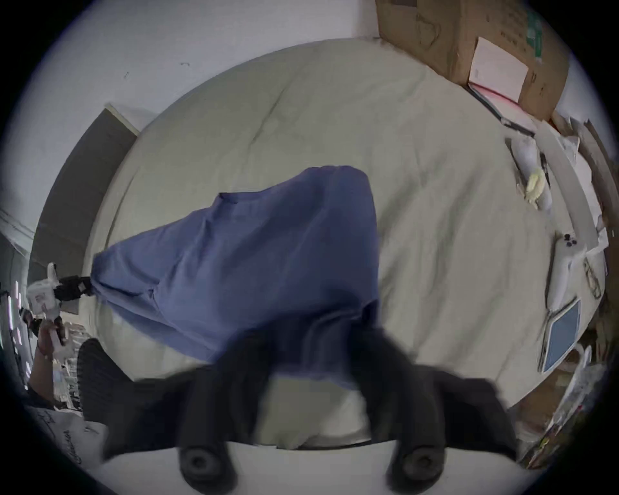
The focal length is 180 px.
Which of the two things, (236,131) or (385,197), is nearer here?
(385,197)

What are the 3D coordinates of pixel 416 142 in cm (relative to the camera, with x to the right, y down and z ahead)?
(13.2, -13.0, 17.6)

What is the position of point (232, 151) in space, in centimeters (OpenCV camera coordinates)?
(-11.7, -14.5, 23.7)

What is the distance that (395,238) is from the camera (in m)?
0.15

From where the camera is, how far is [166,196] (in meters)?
0.25

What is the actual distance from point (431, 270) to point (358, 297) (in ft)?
0.23

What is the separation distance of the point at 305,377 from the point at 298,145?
10.14 inches

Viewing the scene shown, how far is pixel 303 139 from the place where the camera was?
21.0 cm

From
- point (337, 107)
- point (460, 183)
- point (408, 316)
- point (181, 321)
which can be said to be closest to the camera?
point (408, 316)

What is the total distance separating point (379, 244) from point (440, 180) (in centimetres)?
10.3

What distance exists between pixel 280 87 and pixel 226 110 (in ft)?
0.43

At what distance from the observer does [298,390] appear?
0.424 feet

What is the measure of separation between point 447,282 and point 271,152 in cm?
24.5

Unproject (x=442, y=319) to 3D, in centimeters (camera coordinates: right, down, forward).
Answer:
(11.3, 6.1, 12.1)

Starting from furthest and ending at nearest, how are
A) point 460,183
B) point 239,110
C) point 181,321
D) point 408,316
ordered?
point 239,110, point 181,321, point 460,183, point 408,316

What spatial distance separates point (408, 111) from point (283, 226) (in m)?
0.25

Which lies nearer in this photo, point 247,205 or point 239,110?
point 247,205

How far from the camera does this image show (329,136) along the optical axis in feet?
0.67

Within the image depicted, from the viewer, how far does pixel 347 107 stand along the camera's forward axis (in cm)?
21.8

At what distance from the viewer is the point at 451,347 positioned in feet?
0.36

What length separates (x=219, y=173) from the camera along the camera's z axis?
227 millimetres

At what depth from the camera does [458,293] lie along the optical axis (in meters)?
0.12

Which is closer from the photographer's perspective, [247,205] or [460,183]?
[460,183]
